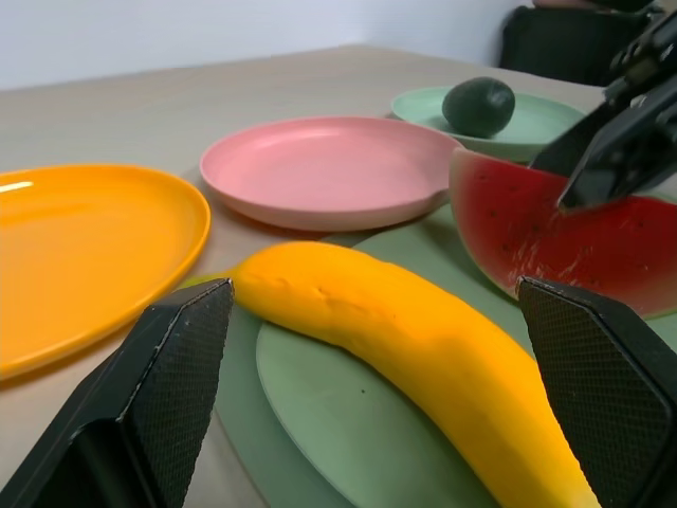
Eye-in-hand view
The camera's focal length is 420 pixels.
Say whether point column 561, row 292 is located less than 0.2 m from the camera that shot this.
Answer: Yes.
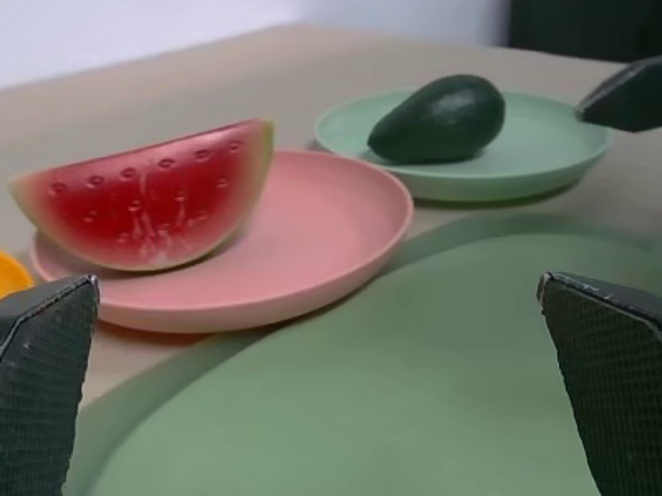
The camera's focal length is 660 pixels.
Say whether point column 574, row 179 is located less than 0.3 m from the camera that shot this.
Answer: No.
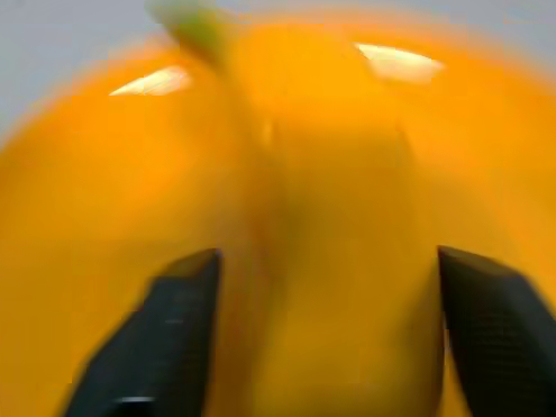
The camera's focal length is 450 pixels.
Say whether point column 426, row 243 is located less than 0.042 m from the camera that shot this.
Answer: No.
